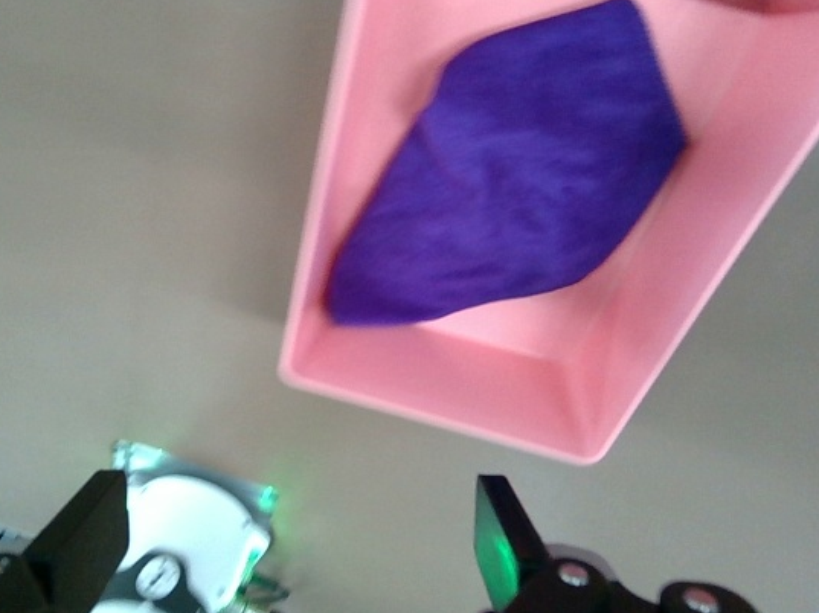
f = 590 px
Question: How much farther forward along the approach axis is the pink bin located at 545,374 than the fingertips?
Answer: About 32.4 cm.

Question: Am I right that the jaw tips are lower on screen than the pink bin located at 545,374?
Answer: Yes.

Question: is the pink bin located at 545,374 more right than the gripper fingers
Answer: yes

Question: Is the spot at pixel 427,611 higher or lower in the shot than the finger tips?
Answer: Lower.

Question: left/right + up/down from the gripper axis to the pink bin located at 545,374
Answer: Right 18.0 cm, then down 6.5 cm.

